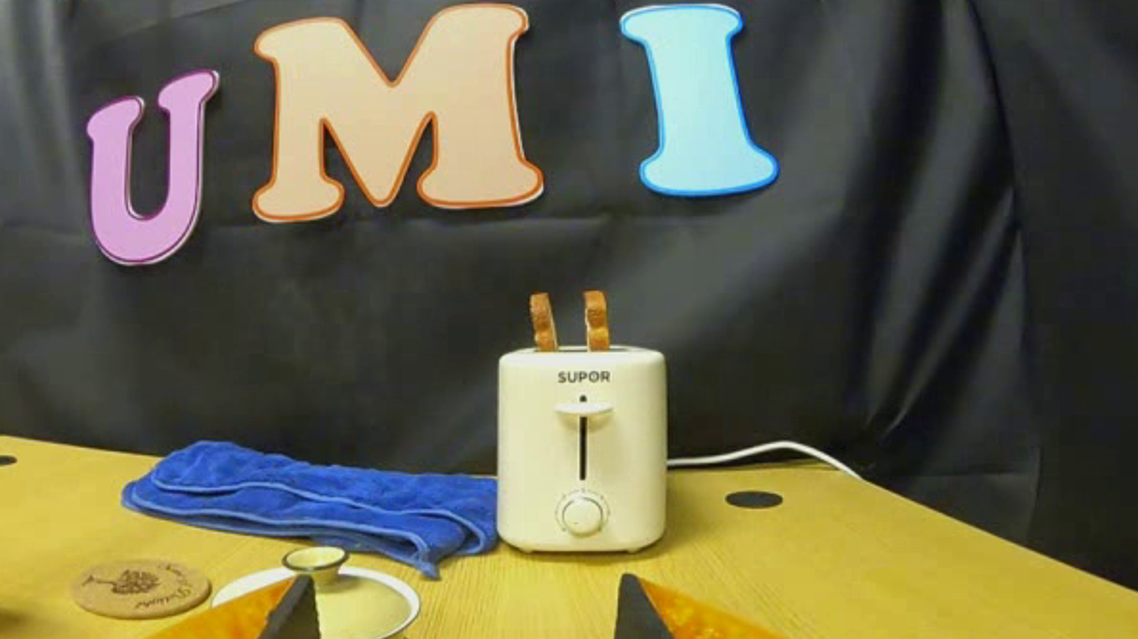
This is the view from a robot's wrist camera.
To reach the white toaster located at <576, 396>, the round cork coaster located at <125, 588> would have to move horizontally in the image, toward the right.
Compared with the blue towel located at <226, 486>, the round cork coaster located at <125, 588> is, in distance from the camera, closer.
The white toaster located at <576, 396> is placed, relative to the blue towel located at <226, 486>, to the right in this shot.
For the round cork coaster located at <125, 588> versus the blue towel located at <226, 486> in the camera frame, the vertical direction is down.
